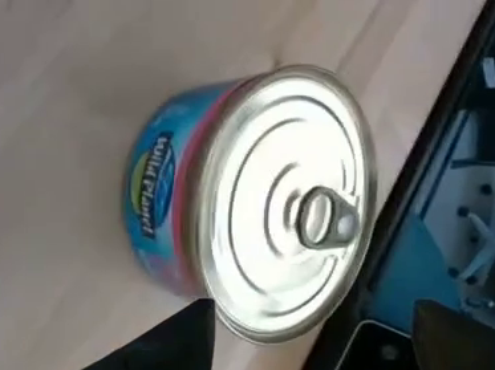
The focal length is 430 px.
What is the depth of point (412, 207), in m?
0.275
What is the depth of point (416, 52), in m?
0.248
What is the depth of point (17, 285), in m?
0.116
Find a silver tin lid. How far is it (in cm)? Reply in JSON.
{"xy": [287, 190], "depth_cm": 12.7}
